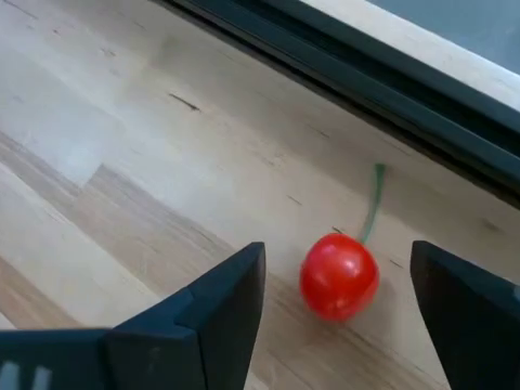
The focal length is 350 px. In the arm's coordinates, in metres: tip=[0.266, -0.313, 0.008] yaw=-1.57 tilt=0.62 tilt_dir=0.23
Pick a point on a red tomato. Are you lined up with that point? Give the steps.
Red tomato: at (338, 282)
Where the gripper would land, going straight down: (343, 256)
Gap right in the picture ≈ -0.001 m
Gap up in the picture ≈ -0.008 m
Picture right, in the arm's axes = (cos(yaw), sin(yaw)) = (cos(-1.57), sin(-1.57)) = (0.001, -1.000)
Picture up, in the arm's axes = (-sin(yaw), cos(yaw)) = (1.000, 0.001)
Move = gap right × picture right + gap up × picture up = -0.001 × (0.001, -1.000) + (-0.008) × (1.000, 0.001) = (-0.008, 0.001) m
Target = tip + move = (0.266, -0.313) + (-0.008, 0.001) = (0.258, -0.312) m
Distance to move = √((-0.008)² + 0.001²) = 0.008 m
Lined up (within 0.02 m)? 0.008 < 0.02, so yes
